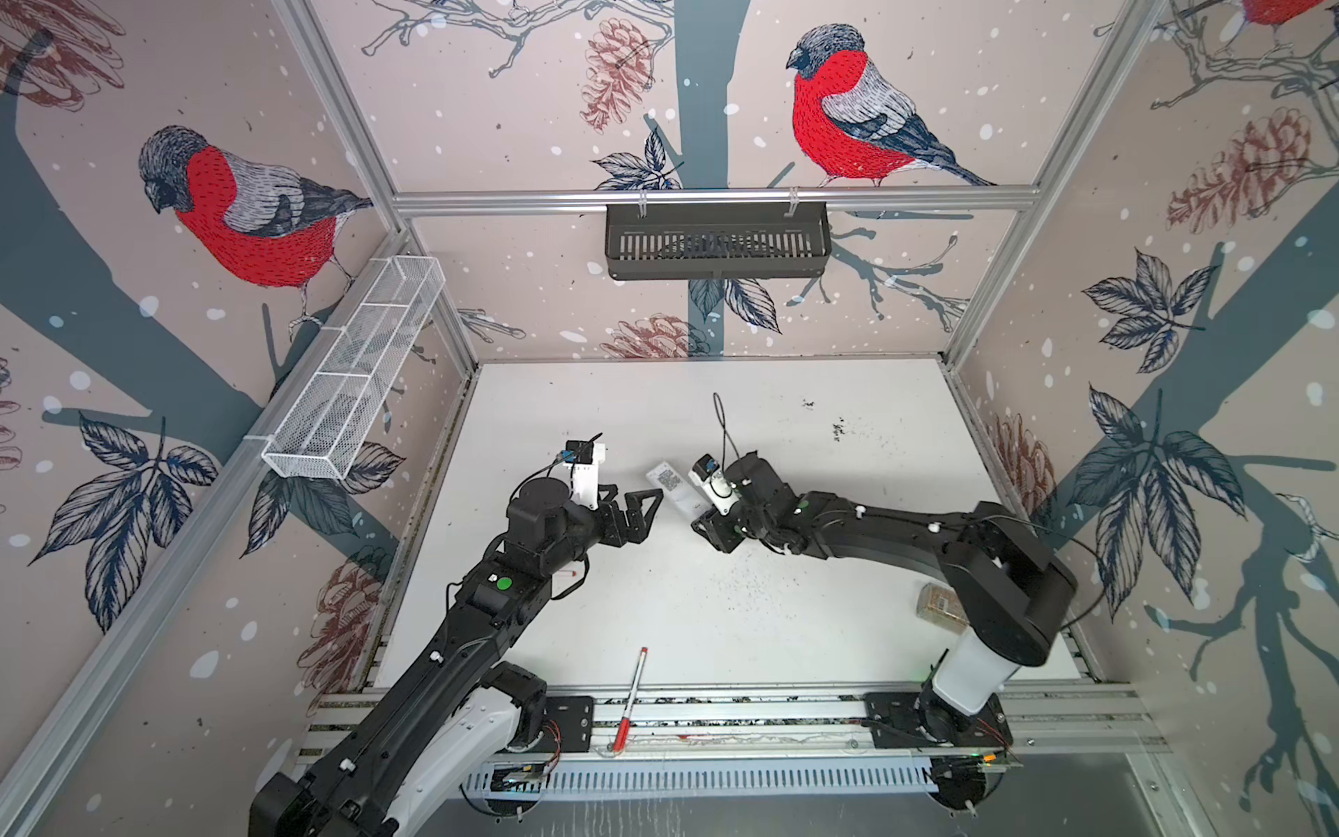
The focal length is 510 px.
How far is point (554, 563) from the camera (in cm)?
61.8
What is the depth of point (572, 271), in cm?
111.7
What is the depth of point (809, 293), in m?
1.168
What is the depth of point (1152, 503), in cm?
72.0
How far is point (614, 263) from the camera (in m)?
0.953
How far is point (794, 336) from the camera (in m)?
1.251
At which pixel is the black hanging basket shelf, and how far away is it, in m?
(644, 242), 0.977 m
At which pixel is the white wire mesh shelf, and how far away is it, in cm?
(376, 323), 88.3 cm
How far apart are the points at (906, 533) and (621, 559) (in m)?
0.546
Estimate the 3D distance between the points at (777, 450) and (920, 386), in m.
0.405
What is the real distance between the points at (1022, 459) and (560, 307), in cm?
104.4
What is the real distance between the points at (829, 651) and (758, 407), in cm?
51.7
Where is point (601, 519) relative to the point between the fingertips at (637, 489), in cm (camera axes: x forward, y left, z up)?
-9.1, 4.0, -2.4
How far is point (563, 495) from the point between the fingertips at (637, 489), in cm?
19.4
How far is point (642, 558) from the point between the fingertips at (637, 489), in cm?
21.6
